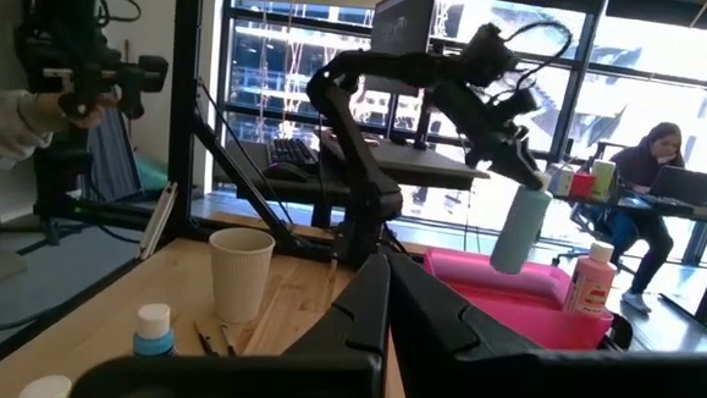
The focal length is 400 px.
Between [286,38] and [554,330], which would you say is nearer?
[554,330]

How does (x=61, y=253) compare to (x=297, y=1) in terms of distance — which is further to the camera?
(x=297, y=1)

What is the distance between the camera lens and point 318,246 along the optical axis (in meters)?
0.749

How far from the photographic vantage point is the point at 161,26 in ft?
10.419

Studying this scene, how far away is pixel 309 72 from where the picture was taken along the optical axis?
347.2 centimetres

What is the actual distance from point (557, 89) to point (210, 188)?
313.7 cm

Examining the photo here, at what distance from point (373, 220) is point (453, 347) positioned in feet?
2.215

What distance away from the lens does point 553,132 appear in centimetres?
346.6

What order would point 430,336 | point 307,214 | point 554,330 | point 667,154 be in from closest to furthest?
point 430,336 → point 554,330 → point 307,214 → point 667,154

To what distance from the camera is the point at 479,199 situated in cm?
341.0

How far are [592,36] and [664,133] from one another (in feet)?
3.998

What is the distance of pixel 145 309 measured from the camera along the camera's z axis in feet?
1.149

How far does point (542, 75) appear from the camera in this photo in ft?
11.094

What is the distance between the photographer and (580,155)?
3.489 meters

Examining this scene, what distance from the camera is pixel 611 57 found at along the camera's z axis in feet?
10.821

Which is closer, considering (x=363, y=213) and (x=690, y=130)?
(x=363, y=213)

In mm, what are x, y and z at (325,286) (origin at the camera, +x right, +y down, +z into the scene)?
(-46, 143, 652)

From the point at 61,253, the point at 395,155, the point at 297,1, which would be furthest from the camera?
the point at 297,1

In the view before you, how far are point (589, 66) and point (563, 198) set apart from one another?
1830mm

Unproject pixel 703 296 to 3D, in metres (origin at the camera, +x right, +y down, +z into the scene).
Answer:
(2.326, 0.646, 2.606)

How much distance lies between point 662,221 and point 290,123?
290.8cm

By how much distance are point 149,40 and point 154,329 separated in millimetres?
3519

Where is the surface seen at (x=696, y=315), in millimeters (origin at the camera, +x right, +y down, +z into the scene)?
(2304, 785, 2637)
